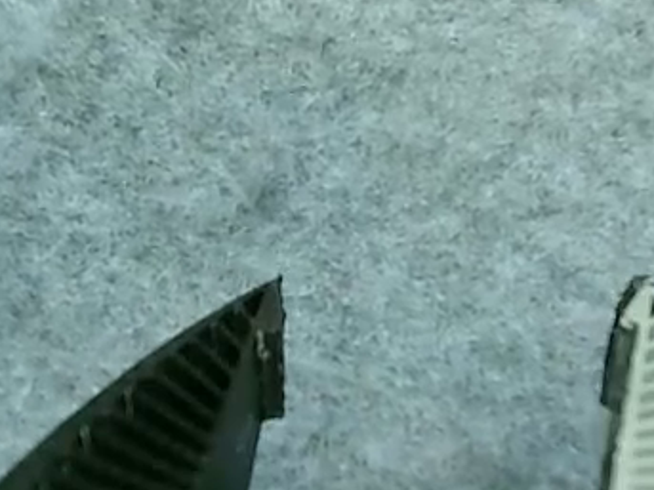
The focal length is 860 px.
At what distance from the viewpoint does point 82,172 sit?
14.9cm

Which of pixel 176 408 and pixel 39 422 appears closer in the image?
pixel 176 408

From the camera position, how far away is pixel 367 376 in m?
0.151

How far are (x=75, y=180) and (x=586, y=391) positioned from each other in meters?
0.095

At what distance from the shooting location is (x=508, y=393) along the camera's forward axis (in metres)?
0.151

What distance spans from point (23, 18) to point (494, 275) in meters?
0.092

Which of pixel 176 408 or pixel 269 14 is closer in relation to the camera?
pixel 176 408

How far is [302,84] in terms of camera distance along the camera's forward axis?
145mm

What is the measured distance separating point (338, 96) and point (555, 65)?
3.7 centimetres

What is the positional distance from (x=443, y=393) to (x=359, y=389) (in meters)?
0.015

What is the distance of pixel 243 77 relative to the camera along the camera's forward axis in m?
0.145

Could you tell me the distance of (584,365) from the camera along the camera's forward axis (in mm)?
149

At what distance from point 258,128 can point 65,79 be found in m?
0.034

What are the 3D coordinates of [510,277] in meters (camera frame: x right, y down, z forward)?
(0.031, 0.006, 0.148)

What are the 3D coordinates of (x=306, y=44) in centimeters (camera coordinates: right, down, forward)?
(-0.4, -3.4, 14.4)

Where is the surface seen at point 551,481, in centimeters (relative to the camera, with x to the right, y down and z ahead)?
(3.9, 4.1, 15.3)

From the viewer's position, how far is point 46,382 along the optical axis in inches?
6.04

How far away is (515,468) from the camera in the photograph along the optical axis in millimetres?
152

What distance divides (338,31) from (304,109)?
14 millimetres

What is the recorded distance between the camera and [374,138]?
5.74 inches

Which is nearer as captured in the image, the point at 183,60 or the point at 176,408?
the point at 176,408
